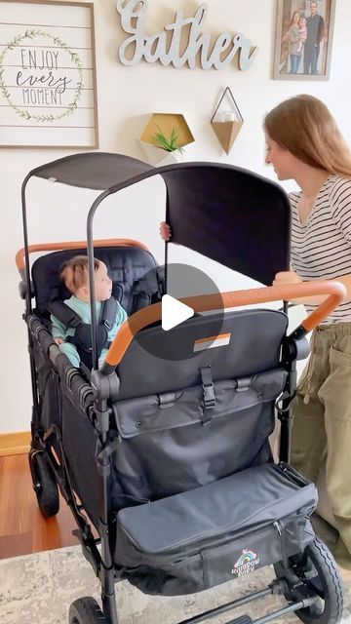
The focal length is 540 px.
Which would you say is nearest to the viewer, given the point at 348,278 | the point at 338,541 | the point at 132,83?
the point at 348,278

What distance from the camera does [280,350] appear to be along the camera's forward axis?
4.33ft

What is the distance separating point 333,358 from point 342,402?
0.42 ft

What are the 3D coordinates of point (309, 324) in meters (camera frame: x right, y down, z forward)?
(0.32, 0.03, 1.28)

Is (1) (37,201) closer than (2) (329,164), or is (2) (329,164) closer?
(2) (329,164)

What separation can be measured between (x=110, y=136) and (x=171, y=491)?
57.5 inches

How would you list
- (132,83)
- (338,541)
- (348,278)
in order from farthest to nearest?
(132,83) > (338,541) > (348,278)

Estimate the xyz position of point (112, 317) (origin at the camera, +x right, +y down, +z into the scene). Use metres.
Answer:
(-0.21, 0.02, 1.81)

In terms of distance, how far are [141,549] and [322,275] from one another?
35.4 inches

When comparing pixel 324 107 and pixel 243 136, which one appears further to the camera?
pixel 243 136

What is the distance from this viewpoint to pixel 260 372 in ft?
4.26

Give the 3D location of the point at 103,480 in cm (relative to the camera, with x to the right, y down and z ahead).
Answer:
(-15, 36, 116)

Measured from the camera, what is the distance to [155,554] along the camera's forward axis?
1074mm

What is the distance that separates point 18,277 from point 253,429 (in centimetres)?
130

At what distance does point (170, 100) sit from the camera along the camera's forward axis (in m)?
2.18

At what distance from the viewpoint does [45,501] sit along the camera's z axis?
195 cm

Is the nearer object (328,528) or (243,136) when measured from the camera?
(328,528)

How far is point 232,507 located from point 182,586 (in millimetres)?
193

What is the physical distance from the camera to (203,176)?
153cm

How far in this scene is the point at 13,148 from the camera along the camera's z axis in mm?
2076

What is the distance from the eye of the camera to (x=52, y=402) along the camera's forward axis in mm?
1636

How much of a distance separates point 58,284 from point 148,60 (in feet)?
3.14

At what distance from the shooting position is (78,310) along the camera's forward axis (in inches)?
71.0
